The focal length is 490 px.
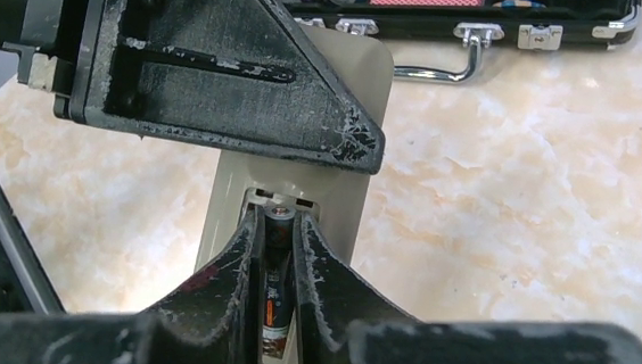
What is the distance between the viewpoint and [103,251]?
16.59 inches

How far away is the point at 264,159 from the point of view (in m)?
0.152

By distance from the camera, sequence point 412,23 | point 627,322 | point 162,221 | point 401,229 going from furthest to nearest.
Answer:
point 162,221 > point 412,23 > point 401,229 > point 627,322

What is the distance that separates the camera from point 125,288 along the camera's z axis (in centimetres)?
40.2

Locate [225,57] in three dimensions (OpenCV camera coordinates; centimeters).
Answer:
(-2.7, -3.6, 13.8)

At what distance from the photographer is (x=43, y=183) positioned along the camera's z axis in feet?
1.547

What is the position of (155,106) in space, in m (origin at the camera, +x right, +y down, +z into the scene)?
(-0.049, -0.022, 0.141)

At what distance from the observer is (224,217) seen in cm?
15.6

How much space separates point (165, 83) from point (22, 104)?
486 millimetres

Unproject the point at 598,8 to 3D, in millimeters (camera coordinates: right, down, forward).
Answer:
(194, -122, 346)

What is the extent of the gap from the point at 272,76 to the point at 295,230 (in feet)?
0.145

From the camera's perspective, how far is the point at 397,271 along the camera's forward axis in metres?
0.349

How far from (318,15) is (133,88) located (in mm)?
298

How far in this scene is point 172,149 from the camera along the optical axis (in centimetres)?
44.4

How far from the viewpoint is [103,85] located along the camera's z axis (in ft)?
0.413

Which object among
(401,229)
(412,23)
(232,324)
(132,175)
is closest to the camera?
(232,324)

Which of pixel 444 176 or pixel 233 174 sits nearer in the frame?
pixel 233 174

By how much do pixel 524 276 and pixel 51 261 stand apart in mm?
388

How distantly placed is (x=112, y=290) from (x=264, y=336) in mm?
300

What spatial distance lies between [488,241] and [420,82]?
13.9cm

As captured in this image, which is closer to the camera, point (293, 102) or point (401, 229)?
point (293, 102)

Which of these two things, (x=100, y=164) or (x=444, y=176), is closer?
(x=444, y=176)

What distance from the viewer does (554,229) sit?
0.331m
